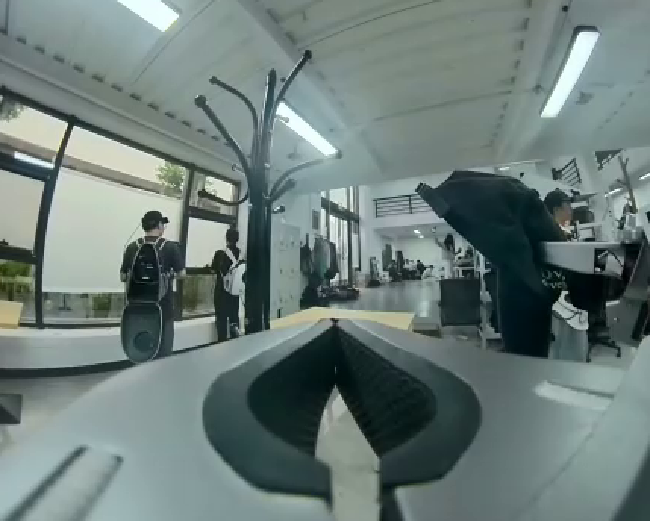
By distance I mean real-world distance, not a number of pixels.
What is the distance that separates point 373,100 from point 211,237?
2984mm

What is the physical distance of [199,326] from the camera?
2.956m

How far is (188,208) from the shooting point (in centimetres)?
295.6

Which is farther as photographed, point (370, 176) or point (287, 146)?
point (370, 176)

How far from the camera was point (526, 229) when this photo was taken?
0.738ft

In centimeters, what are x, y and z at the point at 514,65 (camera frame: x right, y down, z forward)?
(178.1, -170.1, 122.4)

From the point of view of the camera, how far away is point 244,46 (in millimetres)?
1274

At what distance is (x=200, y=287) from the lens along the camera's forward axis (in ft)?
10.704

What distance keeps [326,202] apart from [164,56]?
3.890 meters

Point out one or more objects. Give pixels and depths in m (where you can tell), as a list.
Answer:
- backpack [149,273]
- window [79,227]
- dark bag [500,243]: 0.218 m
- black coat stand [256,212]: 0.488 m

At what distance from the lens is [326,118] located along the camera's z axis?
2.344 m

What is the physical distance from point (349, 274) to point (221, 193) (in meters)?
3.353

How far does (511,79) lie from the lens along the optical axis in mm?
1401

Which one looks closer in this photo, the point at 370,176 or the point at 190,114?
the point at 190,114

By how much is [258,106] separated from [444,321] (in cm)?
330.7

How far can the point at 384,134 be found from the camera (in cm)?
267.4

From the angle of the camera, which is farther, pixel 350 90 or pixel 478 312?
pixel 478 312

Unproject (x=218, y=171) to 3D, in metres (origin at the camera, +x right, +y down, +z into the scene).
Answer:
(-1.720, -1.362, 3.277)
